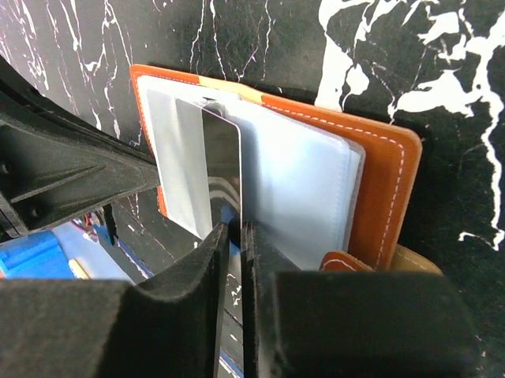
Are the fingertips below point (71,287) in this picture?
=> no
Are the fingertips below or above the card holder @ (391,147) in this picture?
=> below
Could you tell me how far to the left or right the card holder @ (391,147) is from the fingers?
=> right by 4.7 cm
